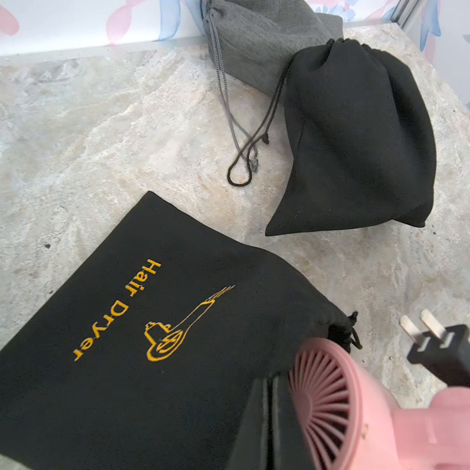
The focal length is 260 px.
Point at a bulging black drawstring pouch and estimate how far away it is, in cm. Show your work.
Location: (357, 116)
Endpoints: (288, 135), (435, 148)
Span in the image = √((435 − 288)² + (148 − 135)²) = 148 px
True span ≈ 14.7 cm
Distance = focal length × true span ÷ span in the image = 260 × 14.7 ÷ 148 = 25.8 cm
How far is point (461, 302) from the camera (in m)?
0.334
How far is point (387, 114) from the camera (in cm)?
24.4
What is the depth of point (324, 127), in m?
0.265
